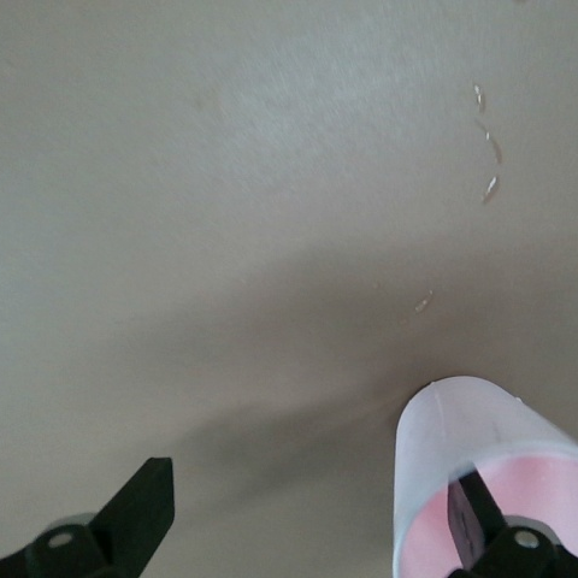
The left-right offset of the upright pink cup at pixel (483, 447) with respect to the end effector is 0.055 meters right.
